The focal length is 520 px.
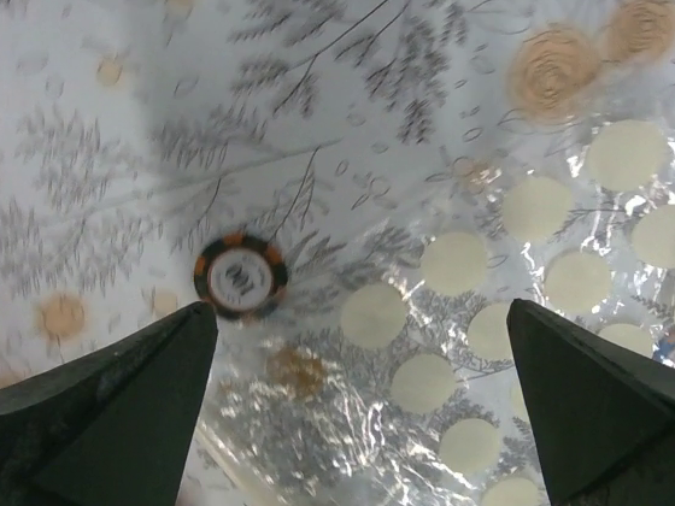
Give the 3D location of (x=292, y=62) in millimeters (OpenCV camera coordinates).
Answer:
(-18, -76, 208)

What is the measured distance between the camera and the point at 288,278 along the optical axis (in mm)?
230

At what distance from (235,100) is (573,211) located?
0.500 ft

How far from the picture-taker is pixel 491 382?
24.5 cm

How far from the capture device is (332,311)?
23.4 cm

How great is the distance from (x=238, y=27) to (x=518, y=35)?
0.113 metres

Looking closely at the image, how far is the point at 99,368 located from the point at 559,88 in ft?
0.659

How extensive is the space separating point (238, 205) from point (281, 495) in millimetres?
145

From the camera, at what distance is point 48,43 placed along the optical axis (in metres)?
0.204

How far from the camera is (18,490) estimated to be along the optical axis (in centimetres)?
6.9

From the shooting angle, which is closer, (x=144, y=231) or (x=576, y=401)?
(x=576, y=401)

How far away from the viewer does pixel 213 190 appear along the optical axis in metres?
0.220

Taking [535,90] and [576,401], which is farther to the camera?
[535,90]

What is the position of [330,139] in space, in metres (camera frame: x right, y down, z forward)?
(-0.002, -0.047, 0.216)

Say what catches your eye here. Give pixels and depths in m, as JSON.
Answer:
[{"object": "loose poker chip", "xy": [240, 276], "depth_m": 0.228}]

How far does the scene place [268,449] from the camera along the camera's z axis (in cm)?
25.1

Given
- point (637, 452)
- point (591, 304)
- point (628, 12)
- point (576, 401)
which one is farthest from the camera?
point (591, 304)

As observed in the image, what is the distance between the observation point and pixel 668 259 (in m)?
0.233
